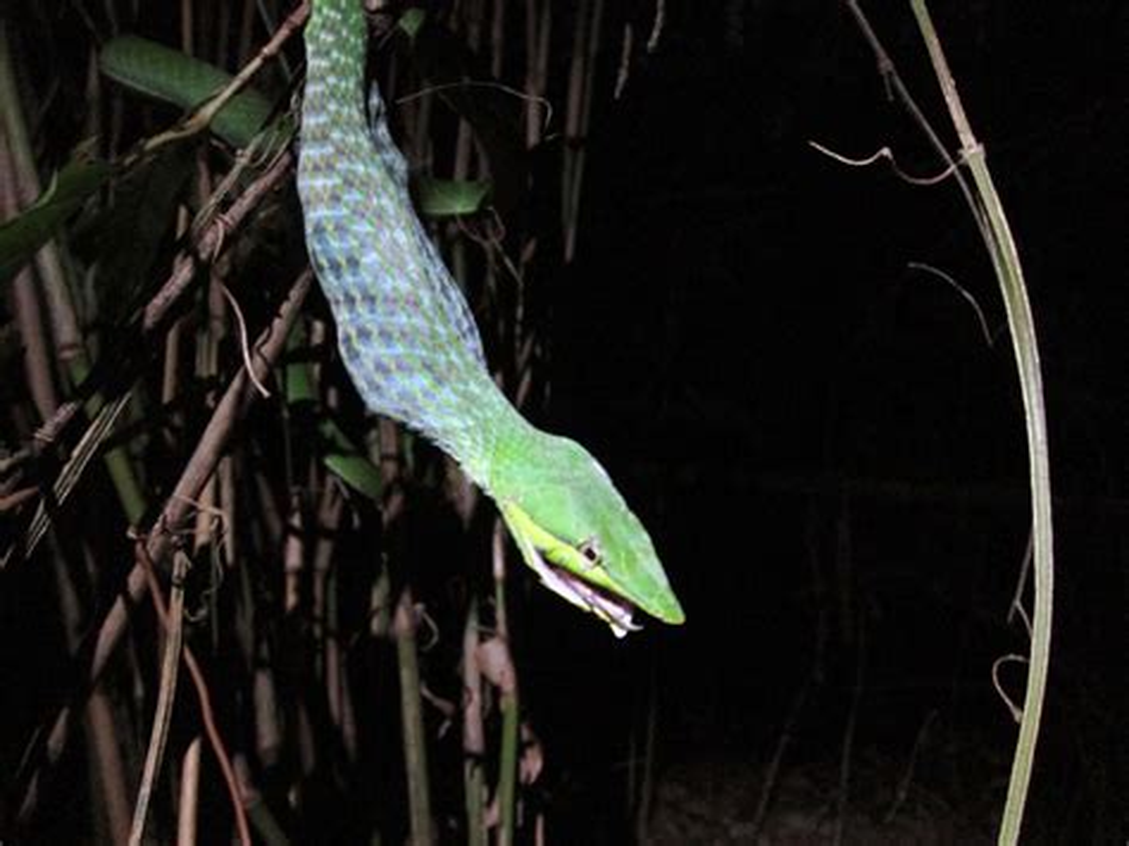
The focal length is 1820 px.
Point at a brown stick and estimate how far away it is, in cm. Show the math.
Pixel: (170, 523)
Opposite edges: (17, 818), (308, 270)
Size in the image = √((308 − 17)² + (818 − 270)²) = 620 px
Actual size ≈ 14.0 cm
Distance from the camera = focal length × actual size / size in the image = 1820 × 14.0 / 620 = 41.1 cm
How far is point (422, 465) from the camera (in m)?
0.535
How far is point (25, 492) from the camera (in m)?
0.410
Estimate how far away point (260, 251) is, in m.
0.463
